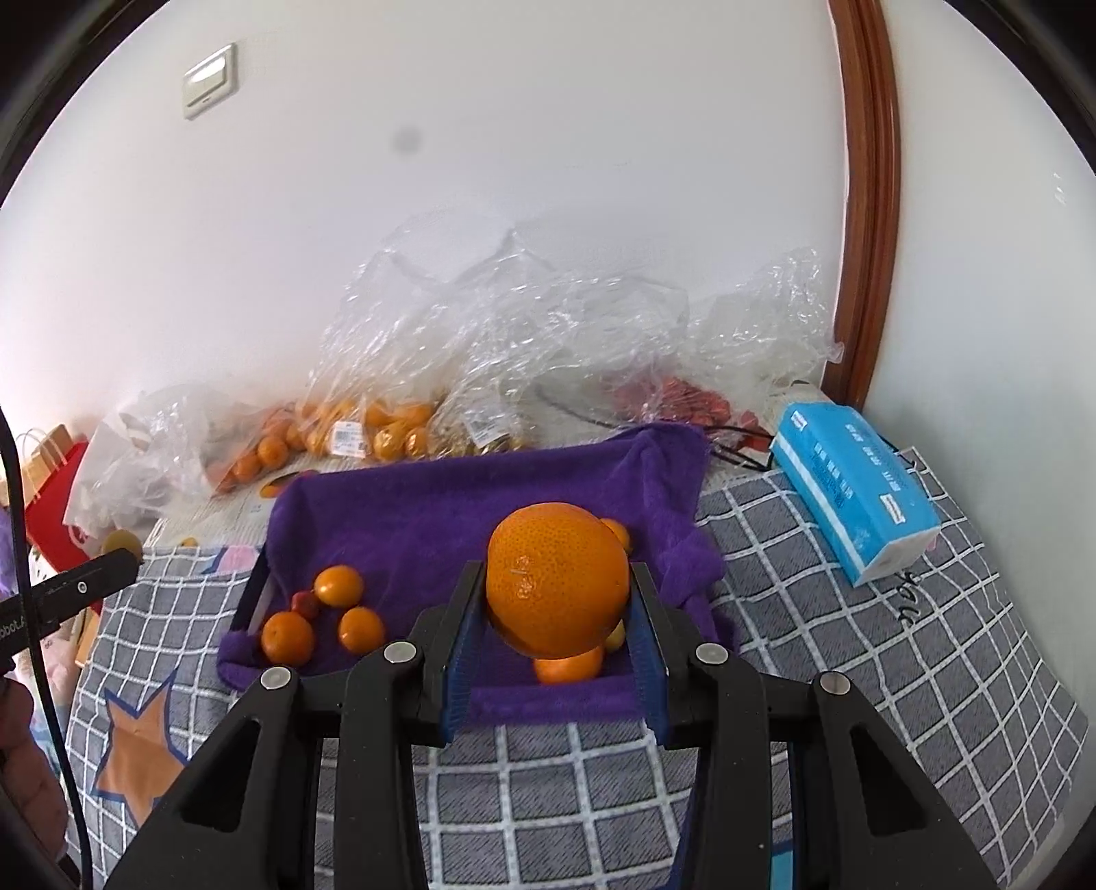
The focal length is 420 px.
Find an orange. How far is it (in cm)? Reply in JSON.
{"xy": [557, 567], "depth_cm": 10.0}
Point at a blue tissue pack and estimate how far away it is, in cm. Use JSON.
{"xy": [873, 511], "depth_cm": 22.9}
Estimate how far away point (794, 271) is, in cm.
35.8
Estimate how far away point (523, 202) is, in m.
0.38
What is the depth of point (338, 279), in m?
0.40
